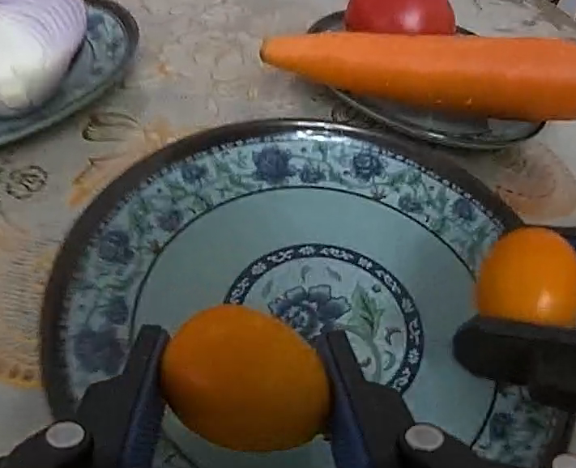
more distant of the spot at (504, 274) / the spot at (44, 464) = spot at (504, 274)
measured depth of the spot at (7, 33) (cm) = 18.6
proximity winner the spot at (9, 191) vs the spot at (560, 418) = spot at (560, 418)
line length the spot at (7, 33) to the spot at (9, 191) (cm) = 7.4
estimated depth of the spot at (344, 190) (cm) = 20.0
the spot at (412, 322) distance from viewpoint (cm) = 16.6
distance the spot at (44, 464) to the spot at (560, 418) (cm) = 14.3
